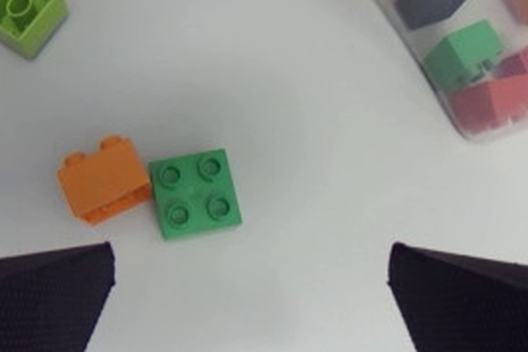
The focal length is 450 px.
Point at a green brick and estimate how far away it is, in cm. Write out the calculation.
Location: (200, 192)
Opposite edges: (152, 202), (234, 186)
Size in pixels = sqrt((234 - 152)^2 + (202 - 186)^2) = 84 px
Real size: about 3.3 cm
Distance = focal length * real size / size in pixels = 450 * 3.3 / 84 = 17.7 cm
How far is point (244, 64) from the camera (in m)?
0.215
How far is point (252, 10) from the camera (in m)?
0.226
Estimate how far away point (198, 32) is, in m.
0.217
